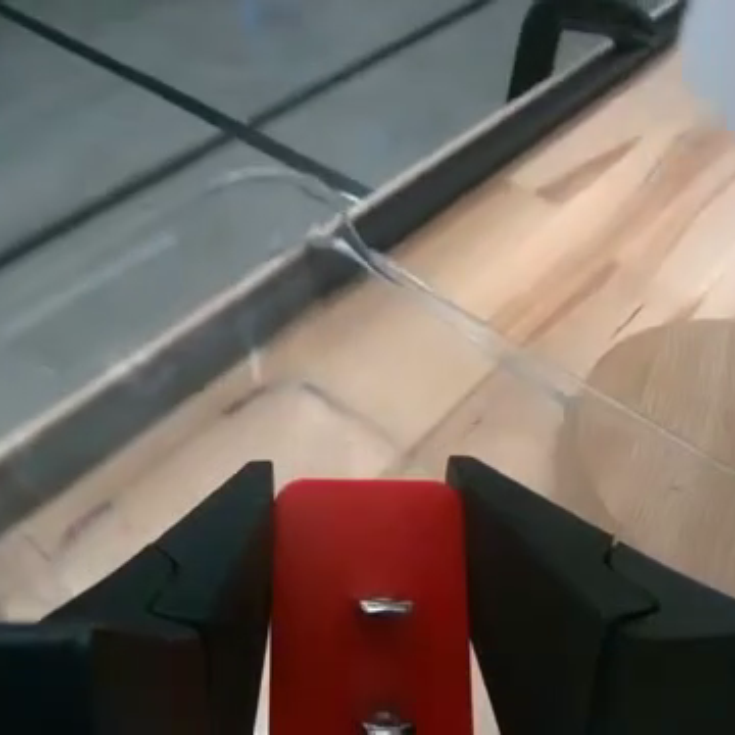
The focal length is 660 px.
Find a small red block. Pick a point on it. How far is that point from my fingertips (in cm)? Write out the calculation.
Where the fingertips would meet: pixel (368, 490), depth ~ 11.0 cm
Small red block: pixel (368, 593), depth ~ 8.7 cm
Ahead = object depth - fingertip depth = 8.7 - 11.0 = -2.3 cm
Right of the fingertips ~ -0.2 cm
Down from the fingertips ~ 1.0 cm
Total distance = sqrt(ahead**2 + right**2 + down**2) = sqrt((-2.3)**2 + (-0.2)**2 + 1.0**2) = 2.5 cm
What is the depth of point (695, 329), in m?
0.286
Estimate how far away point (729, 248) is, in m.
0.369
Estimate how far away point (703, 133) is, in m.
0.448
